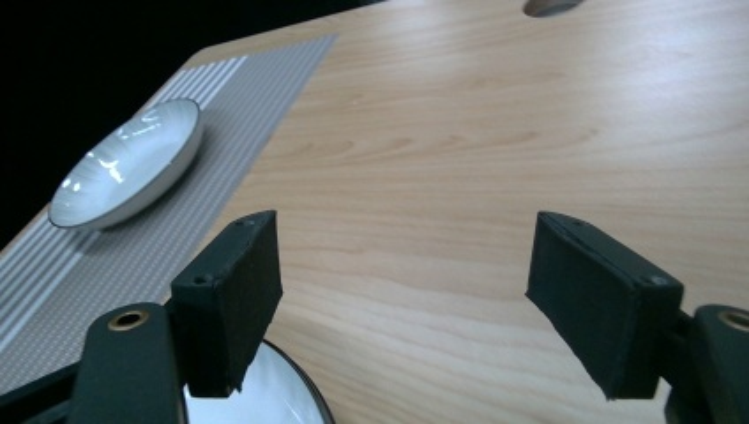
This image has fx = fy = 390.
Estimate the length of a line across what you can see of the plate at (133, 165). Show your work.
True size ~ 17.2 cm
Edge pixels: (58, 226), (200, 112)
Apparent size = sqrt((200 - 58)**2 + (226 - 112)**2) = 182 px
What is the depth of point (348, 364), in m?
0.191
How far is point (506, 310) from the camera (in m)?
0.178
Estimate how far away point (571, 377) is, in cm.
15.2
